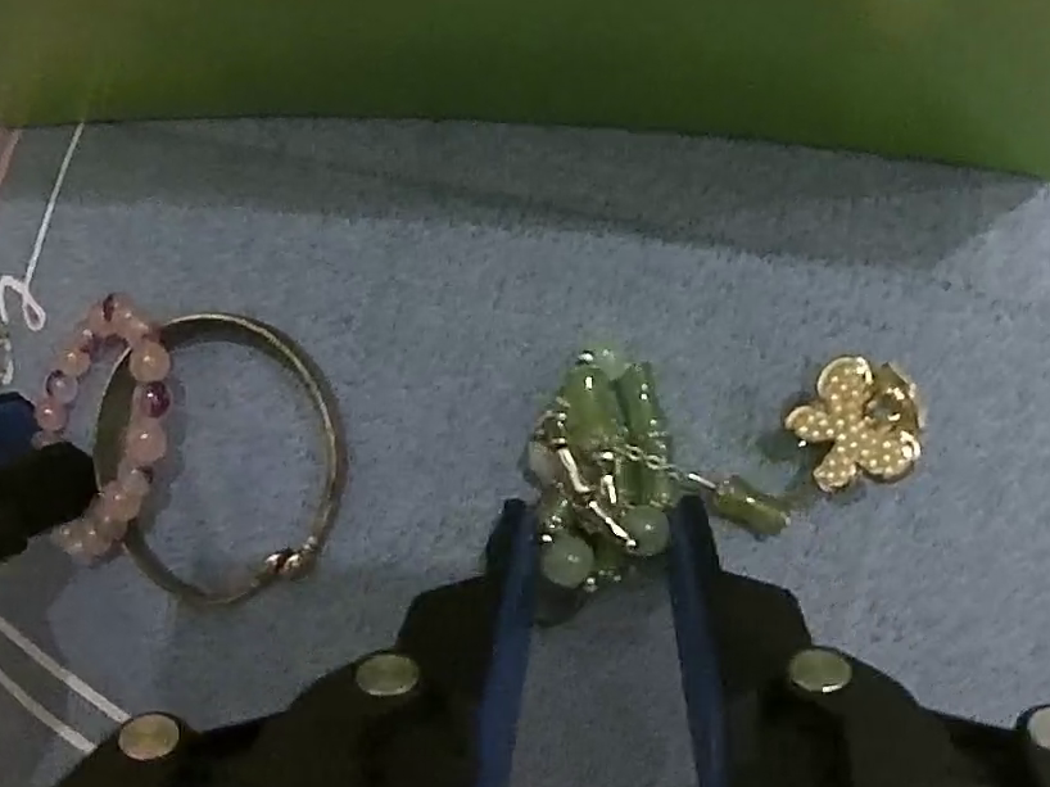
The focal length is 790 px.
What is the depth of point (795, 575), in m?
0.12
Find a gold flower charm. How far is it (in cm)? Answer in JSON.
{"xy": [869, 416], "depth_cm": 11.6}
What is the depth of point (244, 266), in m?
0.15
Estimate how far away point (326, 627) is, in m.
0.13
